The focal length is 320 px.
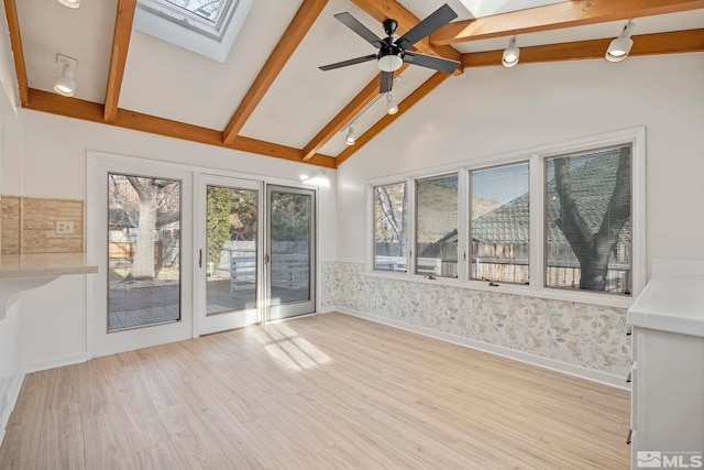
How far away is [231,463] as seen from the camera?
1.78 m

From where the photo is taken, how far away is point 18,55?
252cm

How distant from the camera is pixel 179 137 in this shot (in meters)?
3.84

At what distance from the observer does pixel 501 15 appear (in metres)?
2.59

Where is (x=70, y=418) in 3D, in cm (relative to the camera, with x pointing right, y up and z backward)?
(-192, -126, -220)

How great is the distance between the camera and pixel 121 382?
9.00 feet

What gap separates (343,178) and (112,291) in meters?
3.43

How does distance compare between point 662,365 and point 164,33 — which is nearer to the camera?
point 662,365

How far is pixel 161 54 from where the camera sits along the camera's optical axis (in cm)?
297

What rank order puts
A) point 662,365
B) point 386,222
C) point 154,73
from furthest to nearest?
point 386,222 > point 154,73 > point 662,365

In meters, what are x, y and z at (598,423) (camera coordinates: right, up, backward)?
(1.66, -1.26, -2.16)

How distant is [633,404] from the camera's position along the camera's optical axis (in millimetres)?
1134

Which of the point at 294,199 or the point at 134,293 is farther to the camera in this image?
the point at 294,199

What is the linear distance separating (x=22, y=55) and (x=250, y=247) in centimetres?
276

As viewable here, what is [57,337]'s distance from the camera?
3.07 metres

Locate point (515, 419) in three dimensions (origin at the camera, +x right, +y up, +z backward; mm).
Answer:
(1118, -1265, -2203)

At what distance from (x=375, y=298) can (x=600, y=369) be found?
2.69 metres

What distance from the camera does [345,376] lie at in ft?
9.43

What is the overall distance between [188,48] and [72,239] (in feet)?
6.98

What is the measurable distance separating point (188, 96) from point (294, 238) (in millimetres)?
2309

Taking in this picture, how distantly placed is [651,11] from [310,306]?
4749 millimetres

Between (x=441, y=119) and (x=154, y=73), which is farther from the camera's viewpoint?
(x=441, y=119)

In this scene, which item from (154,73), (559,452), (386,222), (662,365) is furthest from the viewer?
(386,222)
